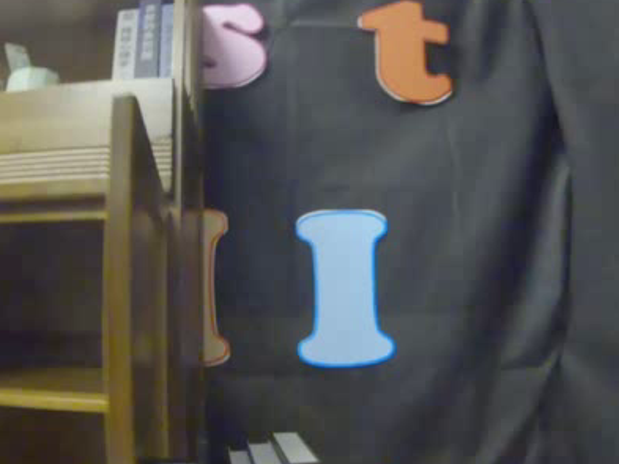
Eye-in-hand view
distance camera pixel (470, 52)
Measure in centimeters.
98 centimeters
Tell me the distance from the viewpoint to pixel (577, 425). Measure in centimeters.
77 centimeters
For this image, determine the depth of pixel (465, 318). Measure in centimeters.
85 centimeters
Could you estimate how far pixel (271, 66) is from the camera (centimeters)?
92 centimeters
